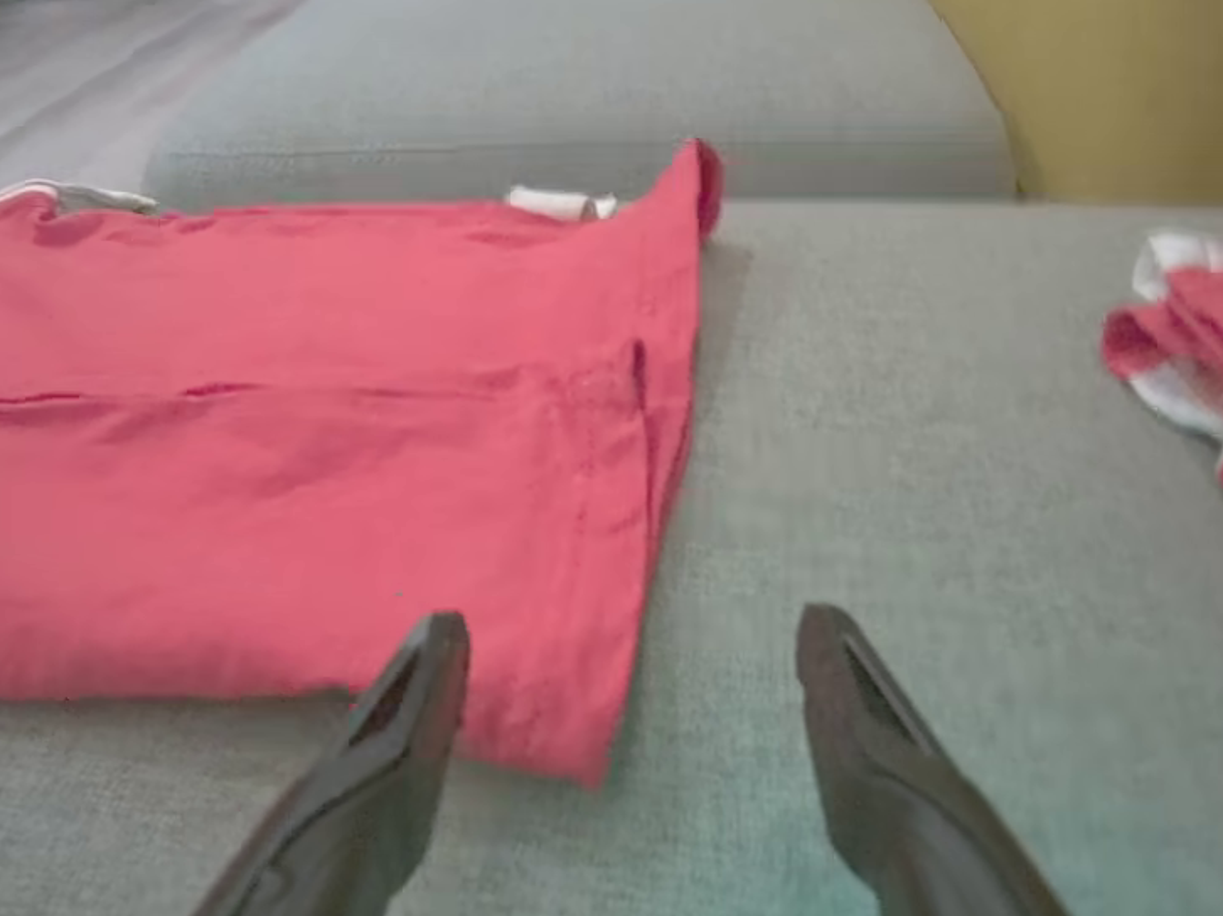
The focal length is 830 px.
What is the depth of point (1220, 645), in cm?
14.8
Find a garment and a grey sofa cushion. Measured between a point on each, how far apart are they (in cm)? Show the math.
Garment: at (105, 453), depth ≈ 18.8 cm
Grey sofa cushion: at (570, 27), depth ≈ 53.0 cm
Offset in the image plane ≈ 33.4 cm
Depth offset = 53.0 - 18.8 = 34.2 cm
Total distance = sqrt(offset in the image plane^2 + depth offset^2) = sqrt(33.4^2 + 34.2^2) = 47.8 cm
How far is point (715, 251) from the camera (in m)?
0.266
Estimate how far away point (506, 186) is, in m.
0.475
